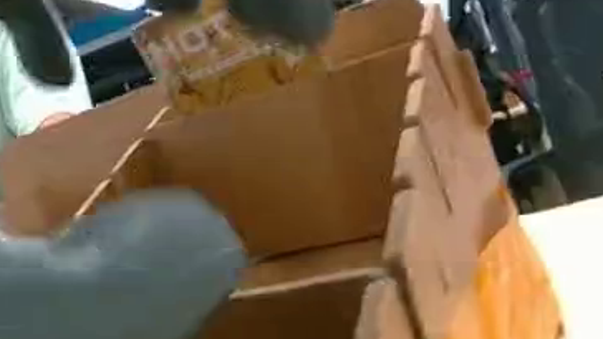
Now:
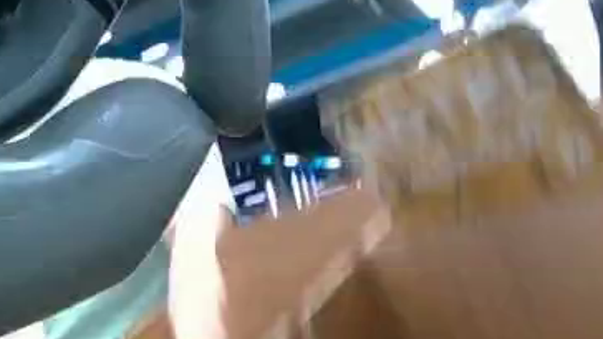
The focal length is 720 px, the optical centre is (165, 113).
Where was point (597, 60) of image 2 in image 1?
out of view
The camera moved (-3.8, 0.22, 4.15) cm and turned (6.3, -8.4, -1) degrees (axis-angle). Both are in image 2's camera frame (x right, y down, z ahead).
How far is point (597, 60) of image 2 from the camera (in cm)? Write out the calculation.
In image 1: out of view, so can't triangulate
Estimated depth: about 174.0 cm
